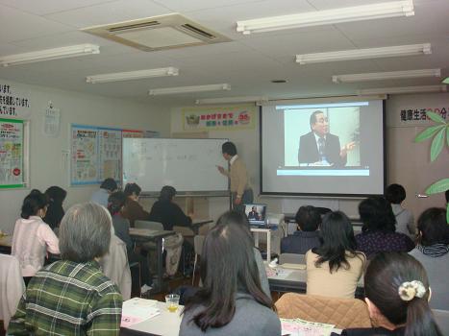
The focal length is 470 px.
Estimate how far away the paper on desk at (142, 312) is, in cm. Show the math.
Edge pixels: (121, 320), (159, 308)
Real span ≈ 22.4 cm
Span in pixels = sqrt((159 - 121)^2 + (320 - 308)^2) = 40 px
Depth = focal length * real span / span in pixels = 470 * 22.4 / 40 = 263.2 cm
